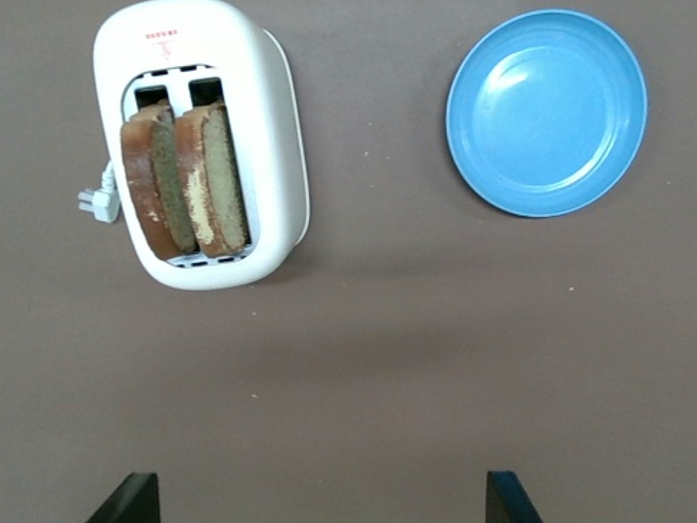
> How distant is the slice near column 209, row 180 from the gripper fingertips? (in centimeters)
25.2
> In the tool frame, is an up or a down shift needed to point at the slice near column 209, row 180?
up
